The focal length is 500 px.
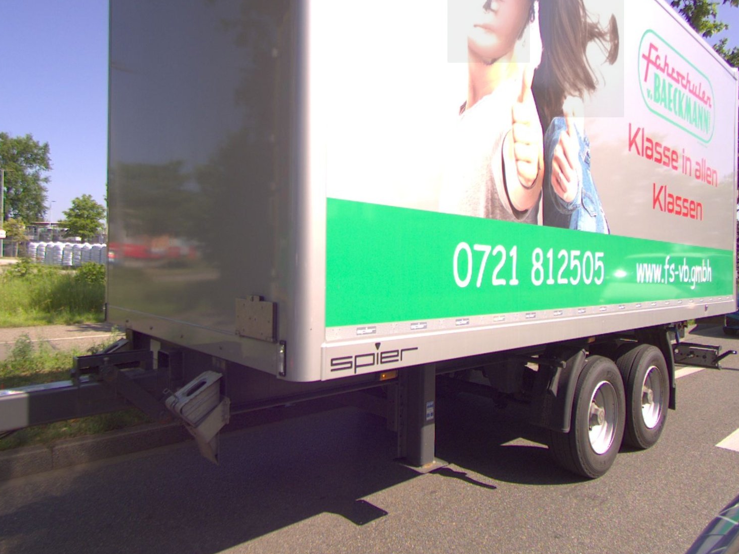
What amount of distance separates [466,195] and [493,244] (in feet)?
1.00

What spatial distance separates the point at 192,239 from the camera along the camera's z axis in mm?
2653

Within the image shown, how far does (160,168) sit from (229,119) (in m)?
0.95

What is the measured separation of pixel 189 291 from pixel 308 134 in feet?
4.04

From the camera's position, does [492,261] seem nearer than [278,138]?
No

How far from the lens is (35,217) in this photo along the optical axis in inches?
710

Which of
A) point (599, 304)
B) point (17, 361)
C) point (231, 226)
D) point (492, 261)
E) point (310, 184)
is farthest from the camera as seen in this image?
point (17, 361)

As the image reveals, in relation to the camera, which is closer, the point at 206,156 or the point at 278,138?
the point at 278,138

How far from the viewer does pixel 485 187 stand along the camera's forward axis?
2640 mm

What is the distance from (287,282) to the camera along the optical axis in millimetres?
2005

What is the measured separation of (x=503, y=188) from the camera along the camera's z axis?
2747 mm

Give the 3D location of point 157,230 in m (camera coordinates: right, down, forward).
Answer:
(-1.34, -0.28, 3.08)

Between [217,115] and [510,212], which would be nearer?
[217,115]

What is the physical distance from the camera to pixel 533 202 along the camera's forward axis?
9.60 feet

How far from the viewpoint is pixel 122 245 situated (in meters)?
3.57

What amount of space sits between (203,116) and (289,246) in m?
1.10

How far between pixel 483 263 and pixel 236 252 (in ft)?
4.09

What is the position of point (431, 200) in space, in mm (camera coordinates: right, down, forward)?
(271, -325, 2241)

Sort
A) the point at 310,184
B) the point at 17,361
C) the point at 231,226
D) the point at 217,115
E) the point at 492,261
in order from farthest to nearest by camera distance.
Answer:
the point at 17,361, the point at 492,261, the point at 217,115, the point at 231,226, the point at 310,184

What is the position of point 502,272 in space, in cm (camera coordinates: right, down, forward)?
(69, -2, 272)

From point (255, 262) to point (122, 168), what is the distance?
2.03 m

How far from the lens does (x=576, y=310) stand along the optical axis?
127 inches

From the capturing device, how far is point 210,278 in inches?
99.0
